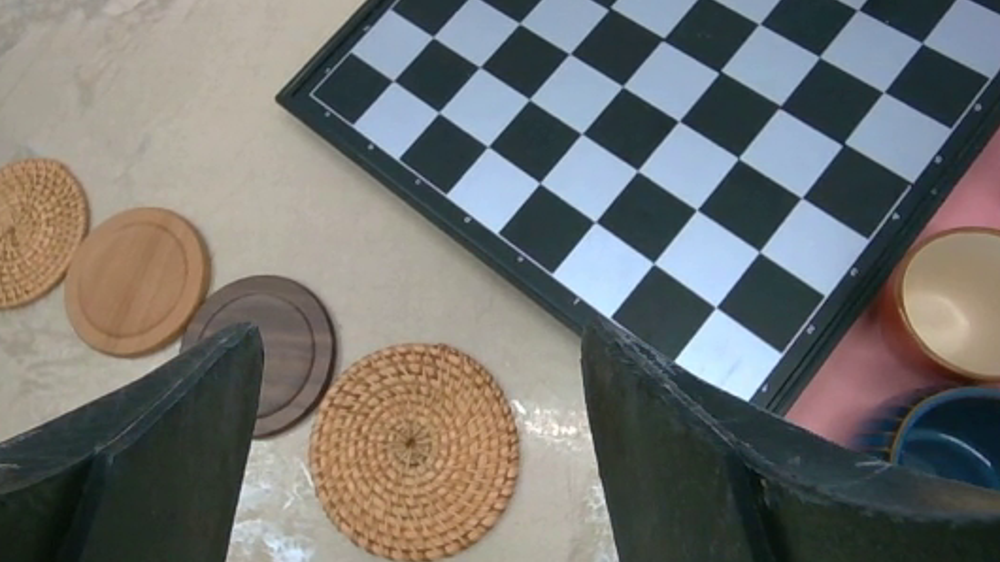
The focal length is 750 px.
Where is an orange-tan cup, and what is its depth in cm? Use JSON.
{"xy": [957, 304], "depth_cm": 30.0}
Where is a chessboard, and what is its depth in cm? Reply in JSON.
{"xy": [655, 106], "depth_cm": 39.1}
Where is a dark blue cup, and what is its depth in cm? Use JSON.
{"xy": [957, 436], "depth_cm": 32.2}
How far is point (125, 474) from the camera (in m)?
0.08
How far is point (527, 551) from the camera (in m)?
0.35
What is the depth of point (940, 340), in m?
0.30
